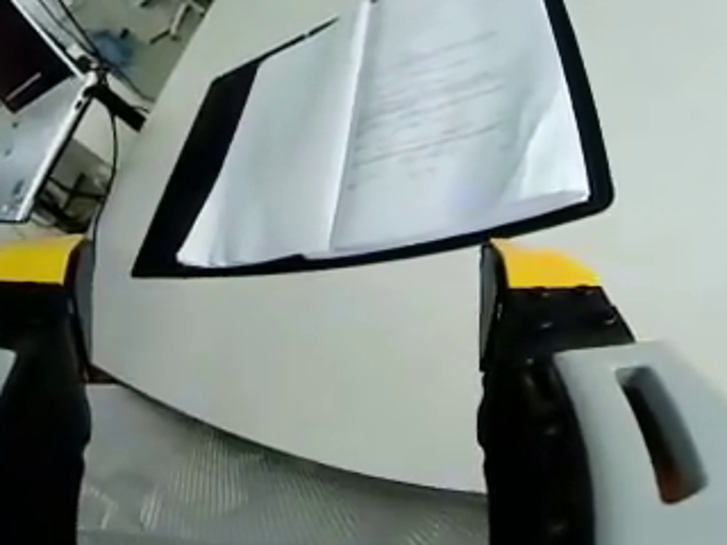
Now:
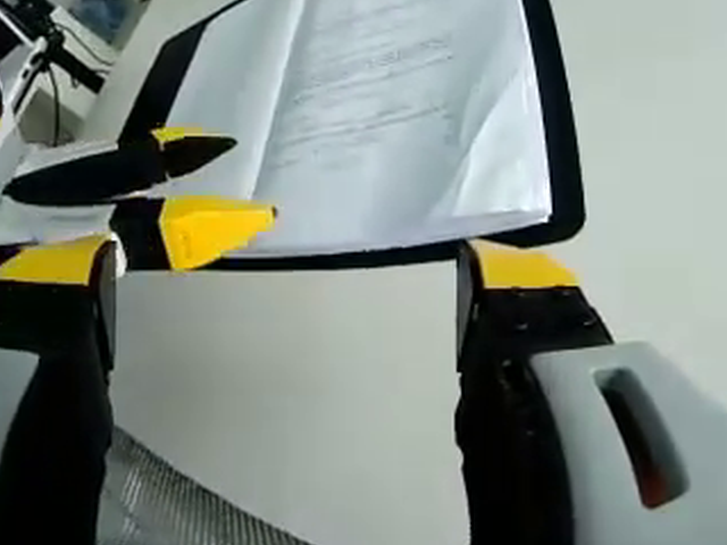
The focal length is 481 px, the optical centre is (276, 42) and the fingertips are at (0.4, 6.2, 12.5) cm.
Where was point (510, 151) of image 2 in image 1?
[557, 151]
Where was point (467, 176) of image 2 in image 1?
[526, 172]
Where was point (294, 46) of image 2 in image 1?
[360, 81]
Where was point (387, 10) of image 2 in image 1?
[444, 50]
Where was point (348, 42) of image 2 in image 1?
[412, 76]
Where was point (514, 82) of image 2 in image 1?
[555, 100]
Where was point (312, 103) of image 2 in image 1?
[386, 127]
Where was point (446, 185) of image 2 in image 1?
[509, 181]
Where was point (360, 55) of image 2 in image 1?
[424, 87]
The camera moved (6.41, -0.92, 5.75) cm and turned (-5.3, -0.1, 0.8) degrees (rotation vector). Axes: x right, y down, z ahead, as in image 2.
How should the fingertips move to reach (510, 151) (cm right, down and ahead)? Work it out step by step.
In image 1: (557, 151)
Lens distortion: too large to triangulate
Depth: about 19.2 cm
Right of the camera: about 10.4 cm
Down from the camera: about 4.8 cm
From the fingertips = (right, down, depth) - fingertips = (10.4, 4.8, 19.2) - (0.4, 6.2, 12.5) = (10.0, -1.4, 6.7) cm
Is that point where the fingertips would close? no
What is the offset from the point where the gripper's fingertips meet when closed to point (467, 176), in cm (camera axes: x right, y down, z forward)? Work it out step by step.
In image 1: (526, 172)
Lens distortion: too large to triangulate
Depth: about 20.1 cm
Right of the camera: about 8.7 cm
Down from the camera: about 6.1 cm
From the fingertips = (right, down, depth) - fingertips = (8.7, 6.1, 20.1) - (0.4, 6.2, 12.5) = (8.3, -0.1, 7.6) cm
Is that point where the fingertips would close? no
